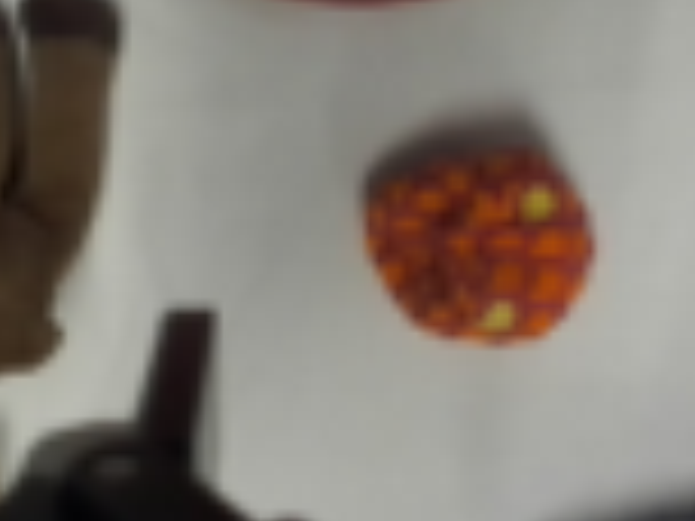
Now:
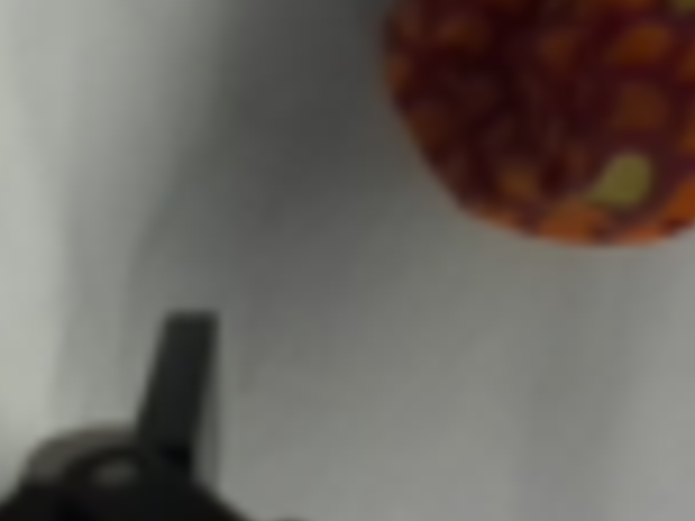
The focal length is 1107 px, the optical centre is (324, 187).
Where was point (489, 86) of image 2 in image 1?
[424, 260]
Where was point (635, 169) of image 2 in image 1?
[506, 309]
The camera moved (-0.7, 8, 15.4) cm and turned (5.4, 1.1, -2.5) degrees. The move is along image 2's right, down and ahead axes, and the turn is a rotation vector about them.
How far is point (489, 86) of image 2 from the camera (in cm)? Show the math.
Same point in image 1: (424, 260)
Lens distortion: small
With the camera's turn undone = (424, 260) rotated by (-5.4, -1.1, 2.5) degrees = (398, 369)
Parallax in y = 369 - 86 = 283 px
Pixels from centre = 369 - 187 = 182 px
Depth = (focal length × move down - pixels from centre × move ahead) / parallax = (1107 × 8 - 182 × 15.4) / 283 = (8856 - 2802.8) / 283 = 6053.2 / 283 = 21.4 cm
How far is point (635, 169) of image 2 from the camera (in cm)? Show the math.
Same point in image 1: (506, 309)
Lens distortion: small
With the camera's turn undone = (506, 309) rotated by (-5.4, -1.1, 2.5) degrees = (479, 423)
Parallax in y = 423 - 169 = 254 px
Pixels from centre = 423 - 187 = 236 px
Depth = (focal length × move down - pixels from centre × move ahead) / parallax = (1107 × 8 - 236 × 15.4) / 254 = (8856 - 3634.4) / 254 = 5221.6 / 254 = 20.6 cm
